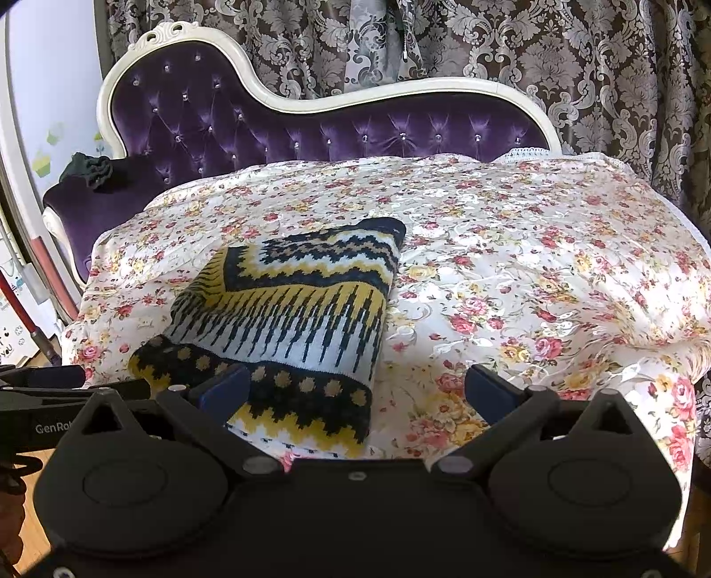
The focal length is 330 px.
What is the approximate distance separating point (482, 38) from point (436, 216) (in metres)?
0.52

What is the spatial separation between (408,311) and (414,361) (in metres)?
0.06

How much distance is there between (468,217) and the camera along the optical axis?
0.43 m

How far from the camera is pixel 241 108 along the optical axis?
75.5 cm

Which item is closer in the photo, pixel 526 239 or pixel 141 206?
pixel 526 239

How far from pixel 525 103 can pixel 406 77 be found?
0.29 meters

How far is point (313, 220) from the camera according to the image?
47.0cm

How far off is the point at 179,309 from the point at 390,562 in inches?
10.67

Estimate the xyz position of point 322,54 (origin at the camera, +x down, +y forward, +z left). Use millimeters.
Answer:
(-597, 676, 92)

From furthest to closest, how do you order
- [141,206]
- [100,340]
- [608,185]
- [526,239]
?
[141,206]
[608,185]
[526,239]
[100,340]

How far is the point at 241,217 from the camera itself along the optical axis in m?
0.52

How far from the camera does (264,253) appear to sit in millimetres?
326

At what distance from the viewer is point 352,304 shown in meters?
0.23

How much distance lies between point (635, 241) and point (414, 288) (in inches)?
13.73

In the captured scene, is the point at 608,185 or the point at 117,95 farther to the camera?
the point at 117,95

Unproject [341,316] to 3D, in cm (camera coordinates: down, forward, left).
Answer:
(1.6, 22.2, 1.2)

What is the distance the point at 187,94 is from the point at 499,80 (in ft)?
2.65

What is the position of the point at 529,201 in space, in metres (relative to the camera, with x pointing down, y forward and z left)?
(-0.145, 0.464, -0.271)

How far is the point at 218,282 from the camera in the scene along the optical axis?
29.2 cm

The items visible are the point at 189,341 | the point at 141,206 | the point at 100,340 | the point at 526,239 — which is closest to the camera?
the point at 189,341

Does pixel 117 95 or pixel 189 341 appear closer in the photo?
pixel 189 341

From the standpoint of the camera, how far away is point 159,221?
0.58 metres

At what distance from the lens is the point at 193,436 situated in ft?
0.20
